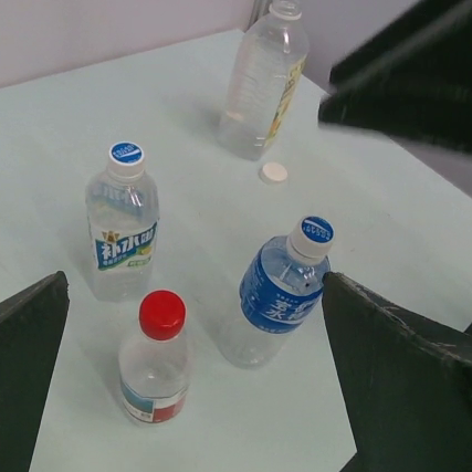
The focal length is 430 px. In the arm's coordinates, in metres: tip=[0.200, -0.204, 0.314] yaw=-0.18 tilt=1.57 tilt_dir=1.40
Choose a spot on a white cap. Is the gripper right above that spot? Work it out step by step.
White cap: at (310, 241)
Where the gripper would land: (143, 468)
Error right in the image ≈ 0.099 m
Error up in the image ≈ 0.110 m
Image right, in the arm's axes = (cos(yaw), sin(yaw)) = (cos(-0.18), sin(-0.18)) = (0.984, -0.179)
Image up, in the arm's axes = (-sin(yaw), cos(yaw)) = (0.179, 0.984)
Move = error right × image right + error up × image up = 0.099 × (0.984, -0.179) + 0.110 × (0.179, 0.984) = (0.117, 0.091) m
Goal = tip + move = (0.200, -0.204) + (0.117, 0.091) = (0.317, -0.113) m
Distance to move = √(0.117² + 0.091²) = 0.148 m
Lined up (within 0.02 m)? 0.148 ≥ 0.02, so no
